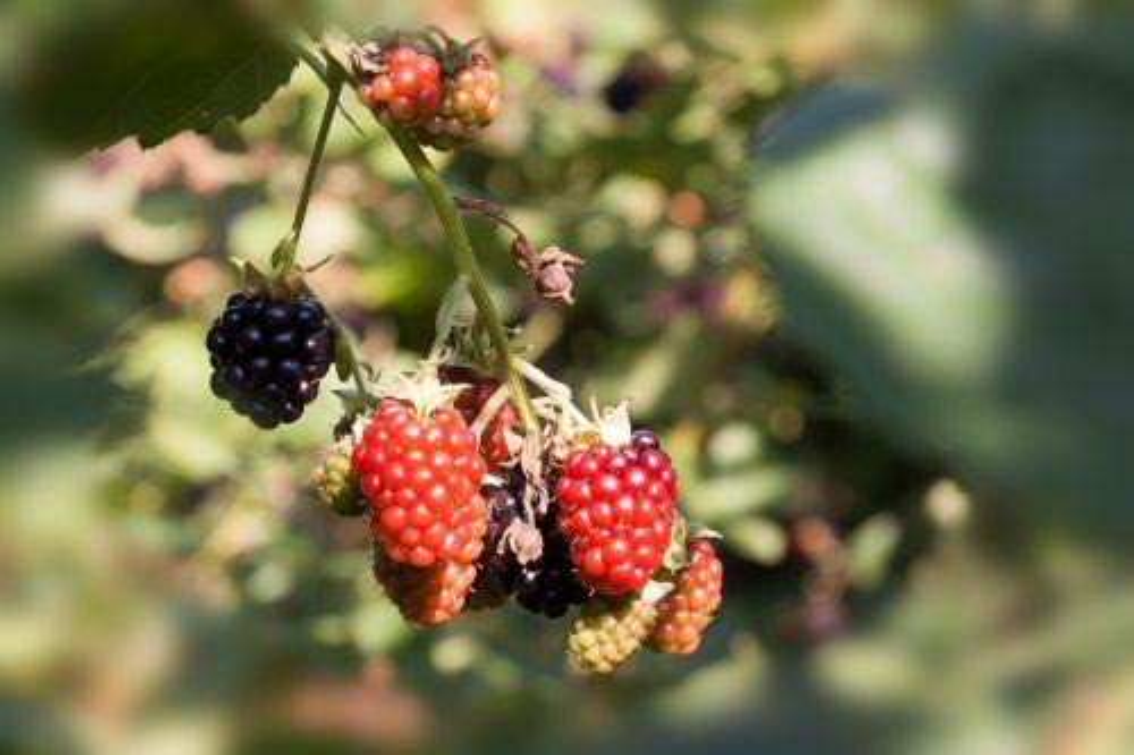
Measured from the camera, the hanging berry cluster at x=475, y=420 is 36 centimetres away.
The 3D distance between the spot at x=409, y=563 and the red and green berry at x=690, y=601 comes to 4 centimetres.
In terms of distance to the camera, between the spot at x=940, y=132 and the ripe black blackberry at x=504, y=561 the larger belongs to the ripe black blackberry at x=504, y=561.
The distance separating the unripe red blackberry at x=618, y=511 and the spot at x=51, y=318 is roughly 17 centimetres.
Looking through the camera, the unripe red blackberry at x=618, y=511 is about 34 centimetres away.
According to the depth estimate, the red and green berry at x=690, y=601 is 36 centimetres from the camera.
